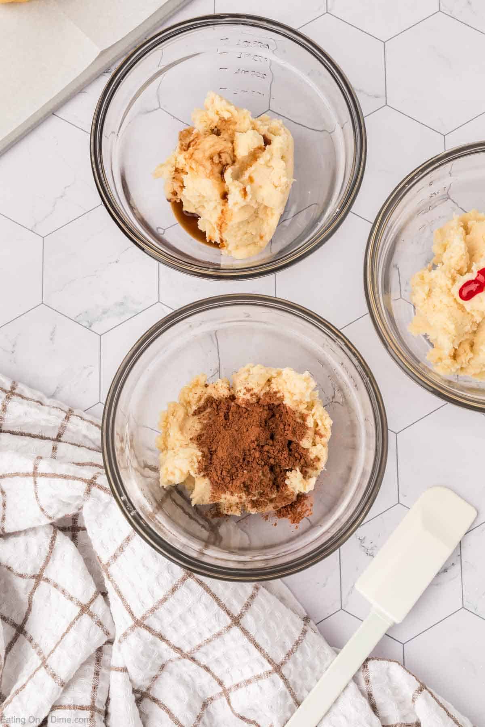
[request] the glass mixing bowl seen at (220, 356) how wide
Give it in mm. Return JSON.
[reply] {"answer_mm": 181}
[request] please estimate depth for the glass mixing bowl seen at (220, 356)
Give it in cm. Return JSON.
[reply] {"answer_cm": 64.2}
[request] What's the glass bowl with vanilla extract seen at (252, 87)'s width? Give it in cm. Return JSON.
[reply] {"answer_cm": 17.2}
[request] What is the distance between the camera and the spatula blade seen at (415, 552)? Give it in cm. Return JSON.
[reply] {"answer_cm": 62.3}
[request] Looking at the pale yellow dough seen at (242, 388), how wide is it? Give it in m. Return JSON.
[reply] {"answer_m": 0.103}
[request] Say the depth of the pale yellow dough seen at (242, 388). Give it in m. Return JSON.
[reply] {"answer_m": 0.603}
